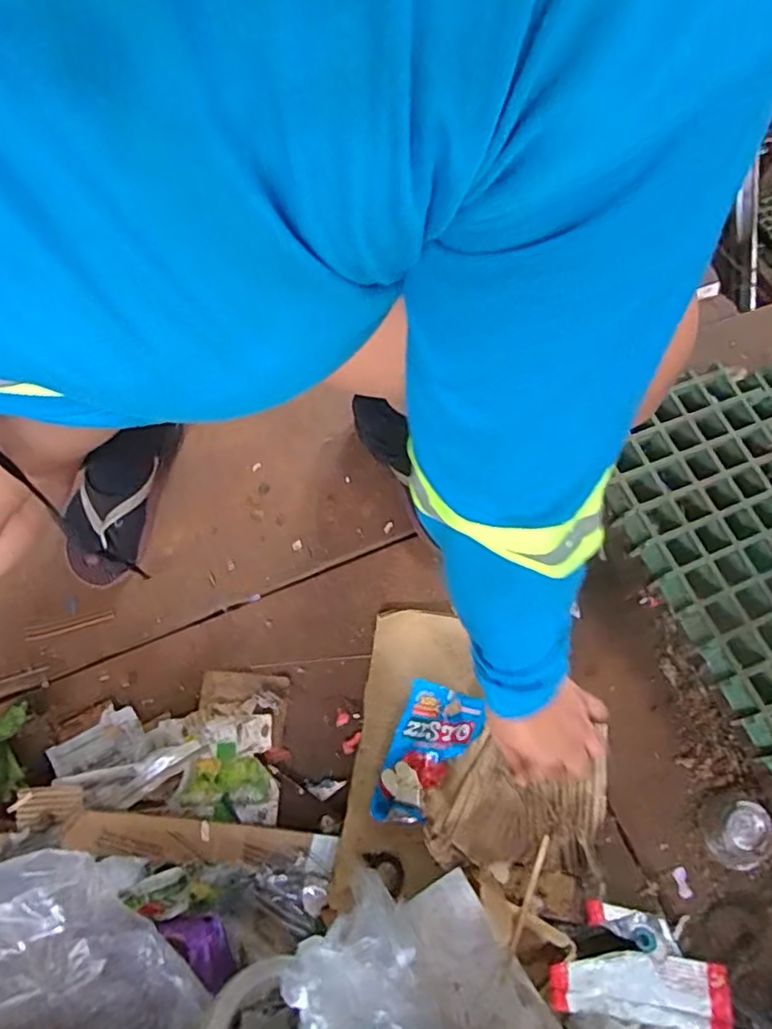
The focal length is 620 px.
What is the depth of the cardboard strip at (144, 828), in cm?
56.9
